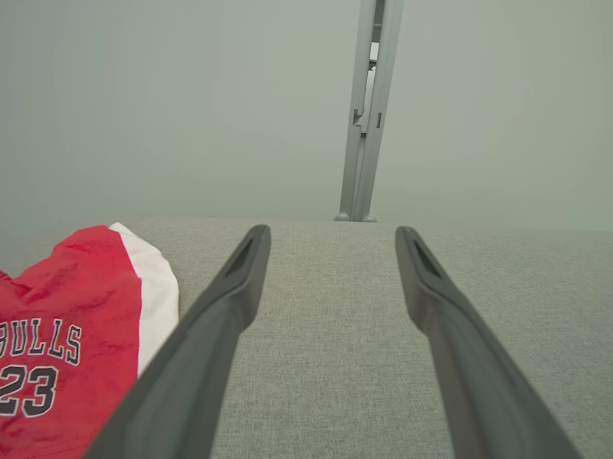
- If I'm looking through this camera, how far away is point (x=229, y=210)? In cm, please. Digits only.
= 80.4
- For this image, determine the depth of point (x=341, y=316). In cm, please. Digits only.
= 29.4
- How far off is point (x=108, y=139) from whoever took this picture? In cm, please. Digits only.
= 70.7
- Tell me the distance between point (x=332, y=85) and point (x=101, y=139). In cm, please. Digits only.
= 52.9
